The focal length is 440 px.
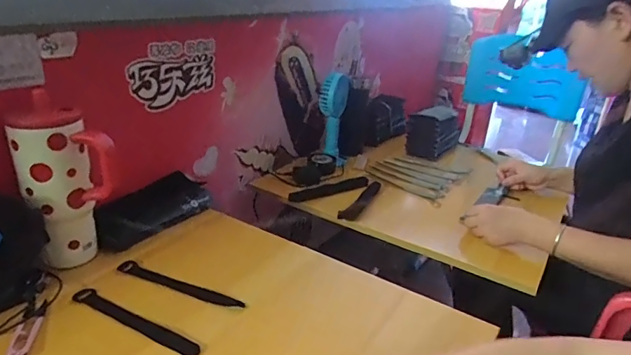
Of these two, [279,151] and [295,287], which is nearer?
[295,287]

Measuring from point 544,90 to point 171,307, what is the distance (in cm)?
160.0

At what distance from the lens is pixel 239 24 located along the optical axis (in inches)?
34.03

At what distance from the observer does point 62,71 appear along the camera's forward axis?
62.8 centimetres

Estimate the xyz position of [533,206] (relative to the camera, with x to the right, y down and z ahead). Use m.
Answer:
(0.529, 0.070, 1.075)

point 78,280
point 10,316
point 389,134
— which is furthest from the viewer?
point 389,134

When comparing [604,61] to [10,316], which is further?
[604,61]

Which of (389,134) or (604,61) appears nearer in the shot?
(604,61)

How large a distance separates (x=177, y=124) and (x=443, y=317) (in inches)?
22.32

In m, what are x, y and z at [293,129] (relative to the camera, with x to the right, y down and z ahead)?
(-0.055, -0.119, 1.102)

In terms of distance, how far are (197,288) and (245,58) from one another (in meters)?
0.492

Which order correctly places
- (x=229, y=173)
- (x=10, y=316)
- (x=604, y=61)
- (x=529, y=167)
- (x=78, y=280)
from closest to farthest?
(x=10, y=316) → (x=78, y=280) → (x=604, y=61) → (x=229, y=173) → (x=529, y=167)

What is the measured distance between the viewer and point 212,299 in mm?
574

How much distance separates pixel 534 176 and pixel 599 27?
1.373ft

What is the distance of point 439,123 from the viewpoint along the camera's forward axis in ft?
4.108

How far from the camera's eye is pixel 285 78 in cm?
101.8

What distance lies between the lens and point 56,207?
574 millimetres

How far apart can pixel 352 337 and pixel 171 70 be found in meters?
0.520

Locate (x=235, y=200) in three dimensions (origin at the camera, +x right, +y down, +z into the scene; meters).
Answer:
(-0.190, 0.054, 1.052)

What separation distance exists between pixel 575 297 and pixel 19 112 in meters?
0.887

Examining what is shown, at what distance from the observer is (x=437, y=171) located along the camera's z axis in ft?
3.859

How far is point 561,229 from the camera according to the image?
0.754 metres

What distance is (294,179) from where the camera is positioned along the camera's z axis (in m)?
1.042
